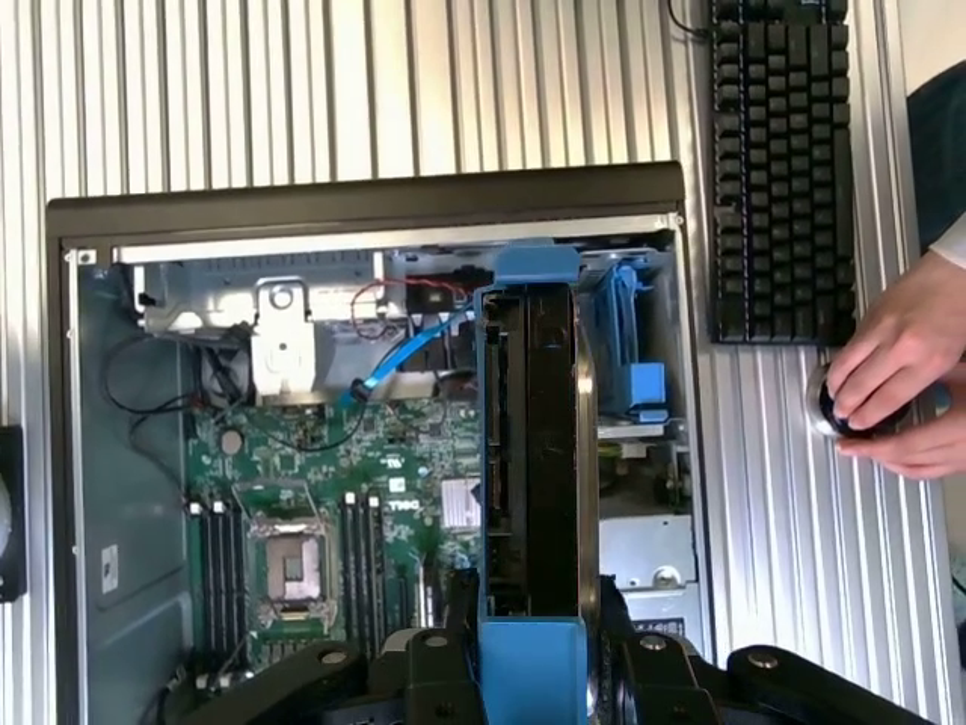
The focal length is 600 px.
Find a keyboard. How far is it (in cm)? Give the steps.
Pixel: (779, 52)
Edge pixels: (714, 173), (850, 172)
Apparent size = √((850 - 714)² + (173 - 172)²) = 136 px
Real size ≈ 12.0 cm
Distance = focal length × real size / apparent size = 600 × 12.0 / 136 = 52.9 cm
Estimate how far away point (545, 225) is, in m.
0.382
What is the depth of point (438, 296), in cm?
44.9
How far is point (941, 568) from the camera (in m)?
0.538
